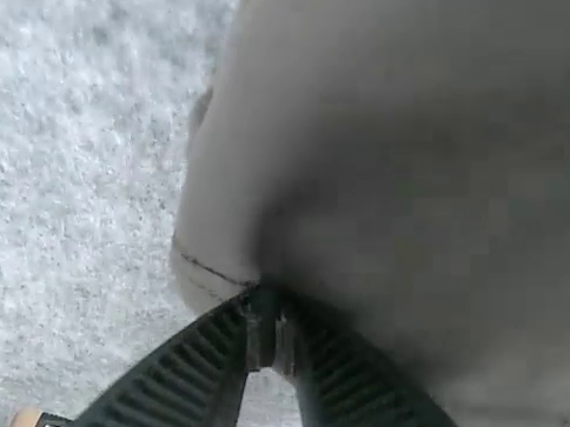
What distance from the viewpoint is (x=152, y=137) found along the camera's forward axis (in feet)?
0.545

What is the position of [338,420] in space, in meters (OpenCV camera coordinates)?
(0.009, 0.035, 0.088)

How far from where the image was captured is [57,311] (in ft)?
0.701

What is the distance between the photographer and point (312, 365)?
0.104 m

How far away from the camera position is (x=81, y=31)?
15.2 cm

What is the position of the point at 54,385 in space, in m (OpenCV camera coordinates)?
(-0.101, 0.076, 0.239)

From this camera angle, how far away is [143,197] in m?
0.178

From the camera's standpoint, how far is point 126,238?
7.44 inches

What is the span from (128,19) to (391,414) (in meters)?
0.122

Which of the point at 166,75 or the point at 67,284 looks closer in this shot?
the point at 166,75

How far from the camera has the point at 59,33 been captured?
15.4cm

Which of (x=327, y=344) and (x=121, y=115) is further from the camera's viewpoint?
(x=121, y=115)

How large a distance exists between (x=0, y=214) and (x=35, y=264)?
0.073ft

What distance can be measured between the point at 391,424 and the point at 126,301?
0.141m

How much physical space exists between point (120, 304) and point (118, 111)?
7.9 centimetres

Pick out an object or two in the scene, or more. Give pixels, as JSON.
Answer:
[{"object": "olive-grey shirt", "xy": [453, 169]}]

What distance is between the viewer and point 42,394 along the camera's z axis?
0.245 metres
